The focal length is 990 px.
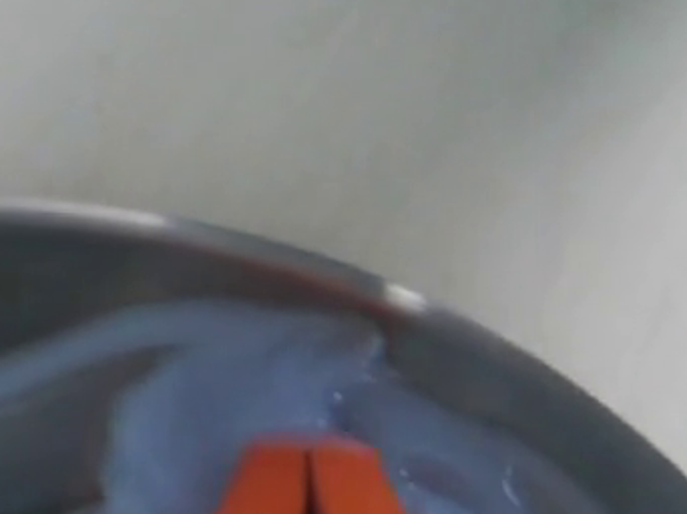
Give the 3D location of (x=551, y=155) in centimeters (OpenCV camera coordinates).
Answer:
(2.9, -1.4, 14.2)

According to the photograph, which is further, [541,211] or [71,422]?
[541,211]

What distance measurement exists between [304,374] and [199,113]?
0.118ft

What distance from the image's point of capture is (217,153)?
4.99 inches

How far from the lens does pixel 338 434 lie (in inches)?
4.92

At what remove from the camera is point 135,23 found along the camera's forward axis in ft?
0.405

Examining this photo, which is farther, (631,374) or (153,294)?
(631,374)

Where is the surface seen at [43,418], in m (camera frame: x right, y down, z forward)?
(-0.035, 0.019, 0.115)

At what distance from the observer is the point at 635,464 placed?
14.1 centimetres

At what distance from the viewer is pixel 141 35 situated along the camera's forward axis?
124mm

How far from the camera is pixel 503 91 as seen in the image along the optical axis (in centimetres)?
13.9

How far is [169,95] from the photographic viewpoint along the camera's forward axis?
0.410 ft

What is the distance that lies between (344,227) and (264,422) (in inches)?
1.11

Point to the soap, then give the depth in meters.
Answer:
[191, 404], 0.120 meters

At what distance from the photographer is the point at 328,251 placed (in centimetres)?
13.1

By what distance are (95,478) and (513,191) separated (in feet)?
0.224
